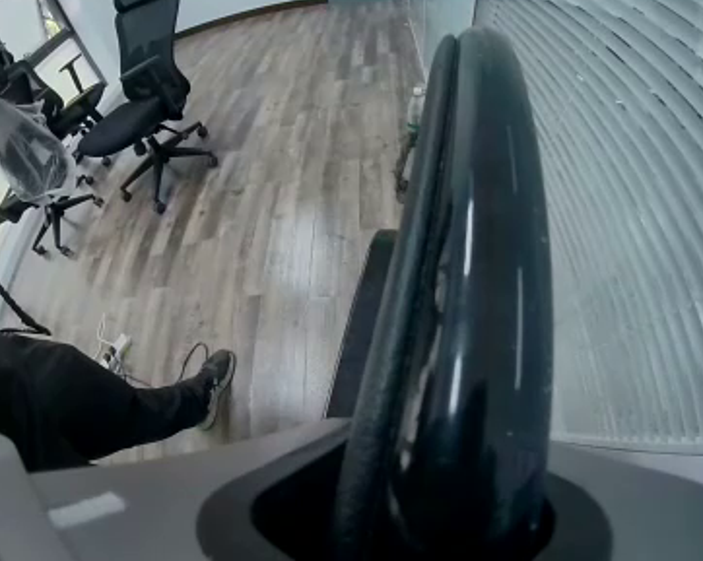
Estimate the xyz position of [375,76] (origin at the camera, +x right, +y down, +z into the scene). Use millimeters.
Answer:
(122, -1507, 1900)

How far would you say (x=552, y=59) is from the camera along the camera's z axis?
368 mm

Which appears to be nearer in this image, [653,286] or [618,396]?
[653,286]

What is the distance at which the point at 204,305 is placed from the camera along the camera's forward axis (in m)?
1.25

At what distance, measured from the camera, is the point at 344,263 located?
120.5 cm

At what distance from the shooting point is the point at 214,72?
8.361ft

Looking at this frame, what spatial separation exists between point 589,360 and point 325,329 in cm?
86.9

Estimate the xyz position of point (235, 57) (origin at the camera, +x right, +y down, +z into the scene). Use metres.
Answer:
(-1.336, -2.335, 2.663)

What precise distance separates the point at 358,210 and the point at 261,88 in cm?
165.5

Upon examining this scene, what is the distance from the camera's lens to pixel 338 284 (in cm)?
116.4

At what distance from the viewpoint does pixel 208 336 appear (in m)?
1.18

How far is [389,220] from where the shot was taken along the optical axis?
1260mm

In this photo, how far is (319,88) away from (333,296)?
65.78 inches

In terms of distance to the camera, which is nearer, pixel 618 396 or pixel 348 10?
pixel 618 396

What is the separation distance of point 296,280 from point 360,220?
383 mm

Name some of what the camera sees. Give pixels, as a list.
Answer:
- curved black backrest (467,270)

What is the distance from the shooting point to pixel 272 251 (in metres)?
1.30

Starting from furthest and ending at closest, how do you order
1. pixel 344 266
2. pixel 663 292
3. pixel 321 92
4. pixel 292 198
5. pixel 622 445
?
pixel 321 92
pixel 292 198
pixel 344 266
pixel 622 445
pixel 663 292
